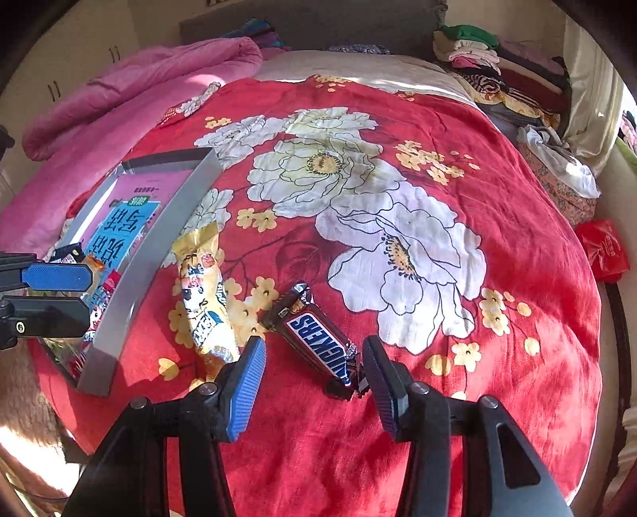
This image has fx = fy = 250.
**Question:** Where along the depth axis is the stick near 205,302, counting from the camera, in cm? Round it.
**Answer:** 14

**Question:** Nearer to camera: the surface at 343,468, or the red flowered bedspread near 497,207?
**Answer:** surface at 343,468

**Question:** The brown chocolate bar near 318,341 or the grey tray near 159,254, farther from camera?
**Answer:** grey tray

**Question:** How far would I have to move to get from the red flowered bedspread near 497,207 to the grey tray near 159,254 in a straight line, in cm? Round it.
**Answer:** 35

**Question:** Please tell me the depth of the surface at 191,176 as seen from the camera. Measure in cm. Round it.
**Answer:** 22

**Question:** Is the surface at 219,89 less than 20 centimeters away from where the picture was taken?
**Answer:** no

